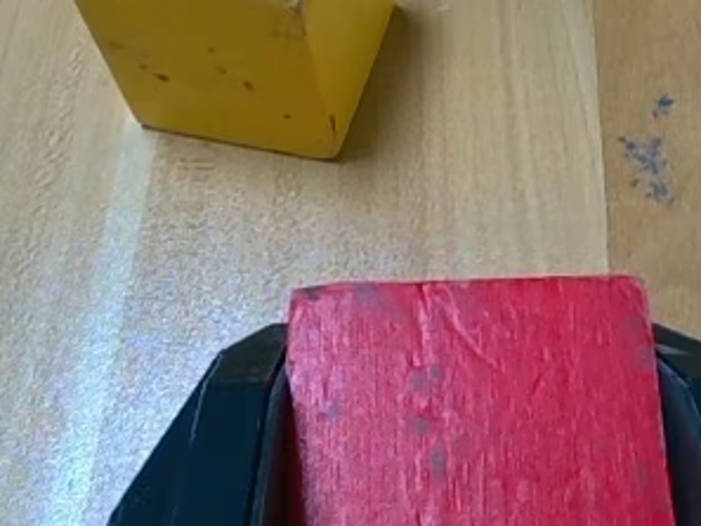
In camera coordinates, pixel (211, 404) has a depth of 10.0 cm.
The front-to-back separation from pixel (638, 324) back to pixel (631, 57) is 7.0 cm.
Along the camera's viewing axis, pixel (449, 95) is 17.4 cm out.
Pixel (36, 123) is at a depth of 18.2 cm.
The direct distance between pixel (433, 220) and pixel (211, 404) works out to 7.0 cm.
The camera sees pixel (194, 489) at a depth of 8.8 cm.
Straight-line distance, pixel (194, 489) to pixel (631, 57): 12.4 cm.
